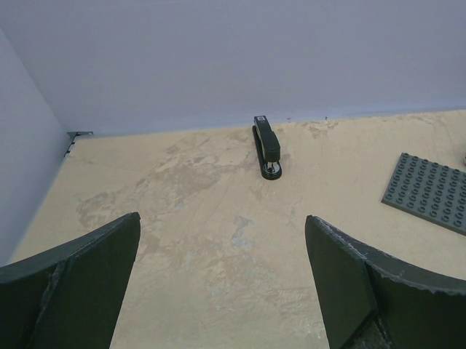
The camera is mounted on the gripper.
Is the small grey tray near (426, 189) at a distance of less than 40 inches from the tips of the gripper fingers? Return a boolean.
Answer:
True
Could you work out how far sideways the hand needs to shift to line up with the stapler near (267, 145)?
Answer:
Right 2.4 inches
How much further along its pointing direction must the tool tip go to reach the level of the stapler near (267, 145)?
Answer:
10.8 inches
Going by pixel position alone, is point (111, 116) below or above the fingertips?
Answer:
Above
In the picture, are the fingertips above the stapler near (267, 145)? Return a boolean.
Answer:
False
